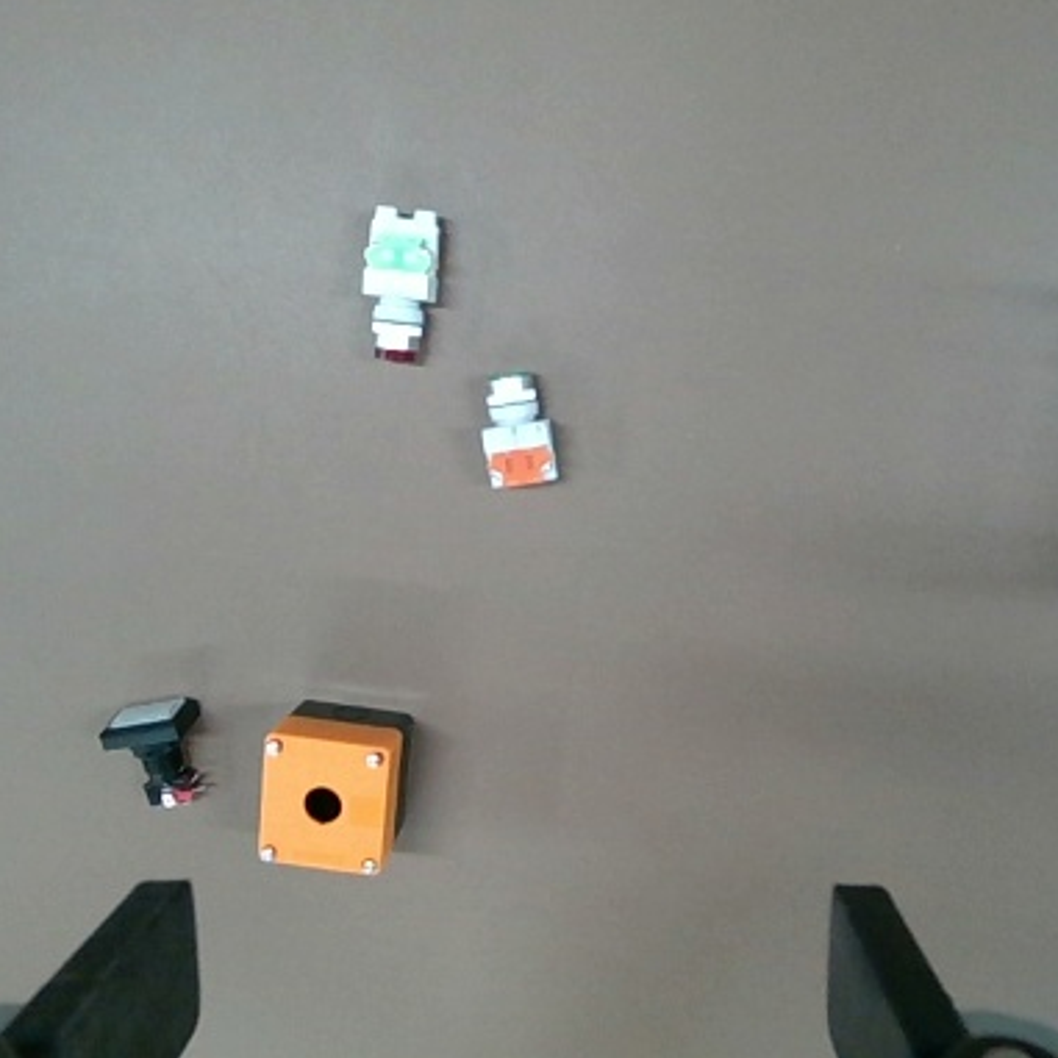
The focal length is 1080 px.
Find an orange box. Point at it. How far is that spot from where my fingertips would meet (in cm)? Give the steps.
Where the fingertips would meet: at (513, 946), depth ≈ 16.4 cm
Orange box: at (334, 756), depth ≈ 60.4 cm
Ahead = object depth − fingertip depth = 60.4 − 16.4 = 44.0 cm
Right of the fingertips ≈ -12.8 cm
Down from the fingertips ≈ 6.0 cm
Total distance = √(ahead² + right² + down²) = √(44.0² + (-12.8)² + 6.0²) = 46.2 cm
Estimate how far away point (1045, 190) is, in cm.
59.0
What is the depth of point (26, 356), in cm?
63.5
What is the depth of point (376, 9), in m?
0.59
